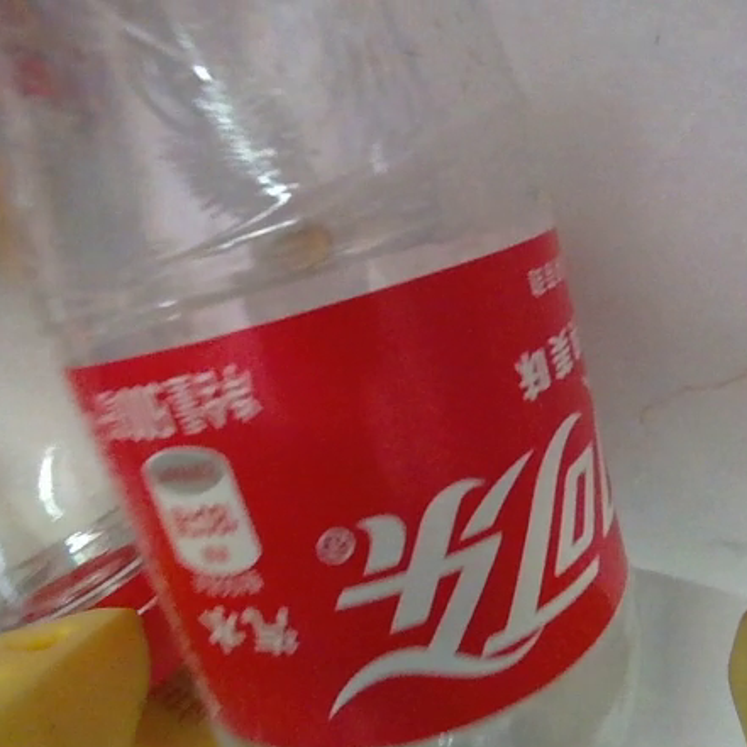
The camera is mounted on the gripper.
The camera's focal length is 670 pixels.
Operator: lateral offset of the cola bottle located at (400, 559) from the gripper fingers? Give it in metres. Count right as positive.
Robot: -0.004
Operator: Am I supposed to move up or down in my camera frame to point at the cola bottle located at (400, 559)?
Robot: up
